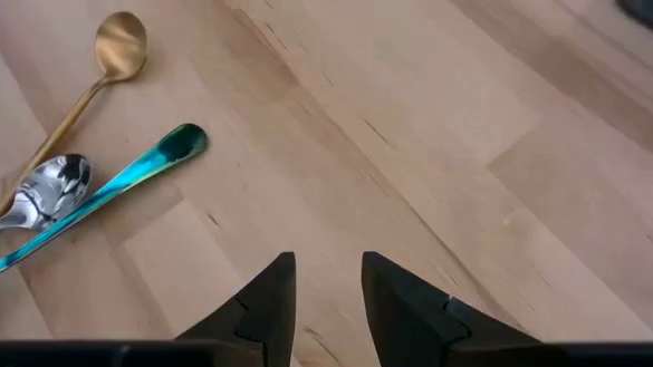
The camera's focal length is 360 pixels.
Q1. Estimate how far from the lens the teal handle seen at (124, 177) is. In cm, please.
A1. It's roughly 19.1 cm from the lens.

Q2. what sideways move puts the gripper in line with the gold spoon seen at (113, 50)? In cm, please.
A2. I'd say 12.1 cm to the left.

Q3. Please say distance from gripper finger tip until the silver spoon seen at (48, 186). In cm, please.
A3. 16.3 cm away.

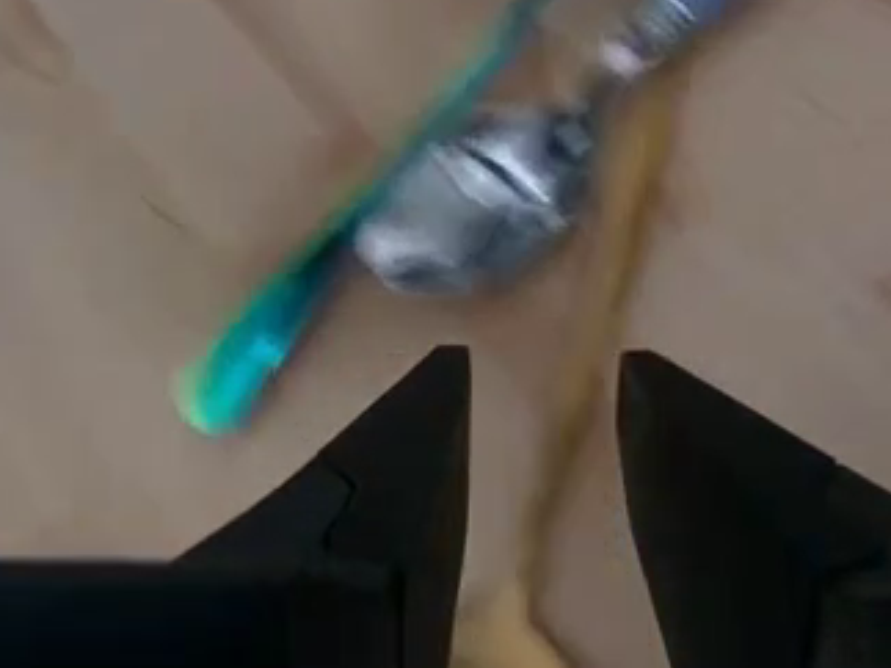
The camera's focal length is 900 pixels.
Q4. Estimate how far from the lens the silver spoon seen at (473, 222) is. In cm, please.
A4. It's roughly 18.1 cm from the lens.

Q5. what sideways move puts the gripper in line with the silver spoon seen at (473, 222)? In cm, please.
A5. I'd say 1.1 cm to the left.

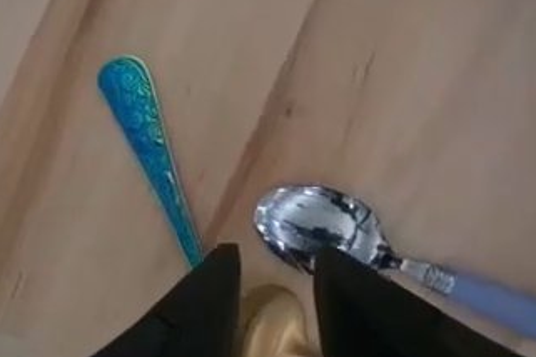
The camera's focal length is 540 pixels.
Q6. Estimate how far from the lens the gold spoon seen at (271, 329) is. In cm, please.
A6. It's roughly 20.8 cm from the lens.

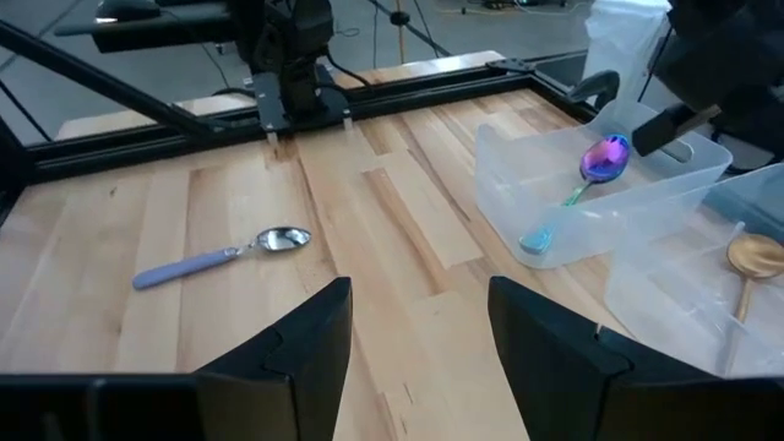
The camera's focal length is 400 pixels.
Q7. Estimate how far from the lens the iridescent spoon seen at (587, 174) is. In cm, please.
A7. It's roughly 41.9 cm from the lens.

